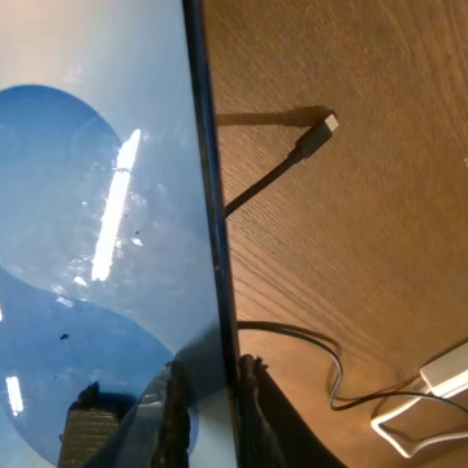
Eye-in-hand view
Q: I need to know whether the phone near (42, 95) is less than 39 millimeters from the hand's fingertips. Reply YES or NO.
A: NO
